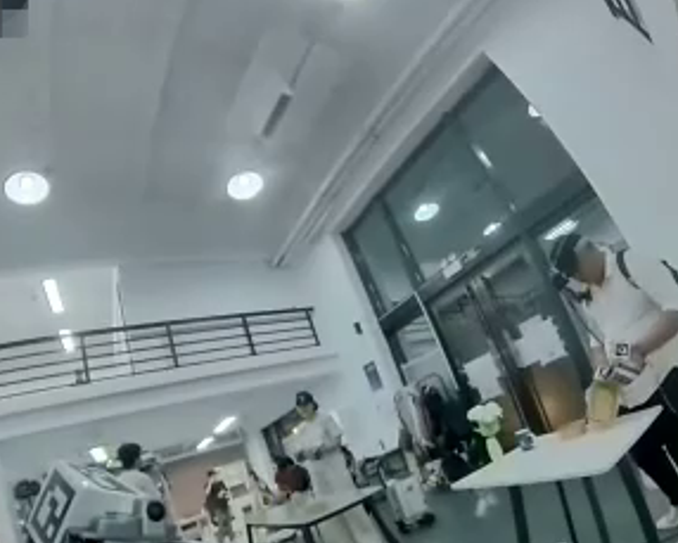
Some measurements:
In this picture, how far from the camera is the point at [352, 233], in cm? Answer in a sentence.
The range from the camera to the point at [352, 233] is 622.8cm.
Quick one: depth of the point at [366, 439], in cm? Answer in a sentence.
In this image, the depth of the point at [366, 439] is roughly 513.1cm.
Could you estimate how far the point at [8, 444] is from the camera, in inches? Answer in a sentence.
The range from the camera to the point at [8, 444] is 117.7in.
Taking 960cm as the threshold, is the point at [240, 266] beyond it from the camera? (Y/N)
N.
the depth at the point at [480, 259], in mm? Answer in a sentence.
Measured from the camera, the point at [480, 259] is 4199mm away.
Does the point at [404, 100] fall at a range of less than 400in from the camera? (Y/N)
Y.
